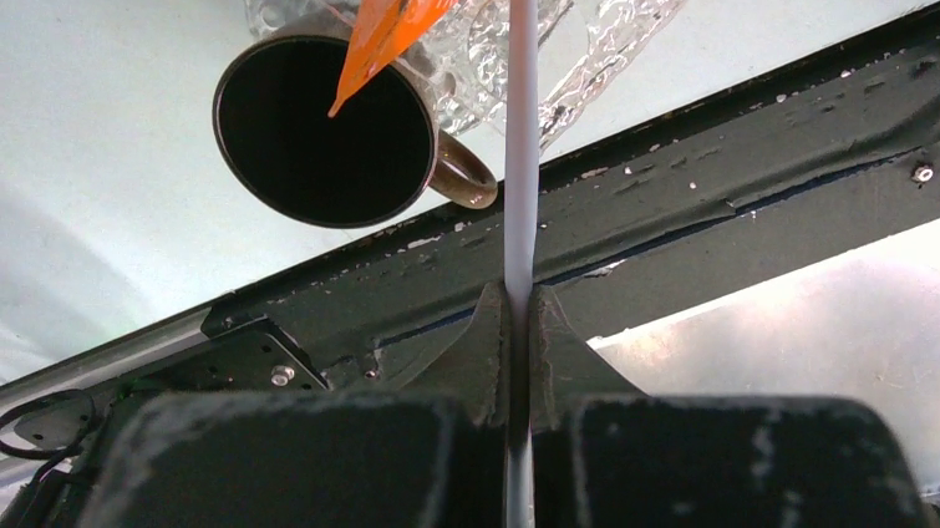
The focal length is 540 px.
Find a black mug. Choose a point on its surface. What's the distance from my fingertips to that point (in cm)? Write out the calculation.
Where the fingertips would meet: pixel (526, 298), depth ≈ 14.9 cm
Black mug: pixel (339, 169), depth ≈ 20.2 cm
Ahead = object depth − fingertip depth = 20.2 − 14.9 = 5.3 cm
Right of the fingertips ≈ -7.1 cm
Down from the fingertips ≈ -4.2 cm
Straight-line distance = √(ahead² + right² + down²) = √(5.3² + (-7.1)² + (-4.2)²) = 9.8 cm
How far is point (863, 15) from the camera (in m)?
0.250
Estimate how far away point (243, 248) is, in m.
0.296
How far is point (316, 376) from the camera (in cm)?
34.8
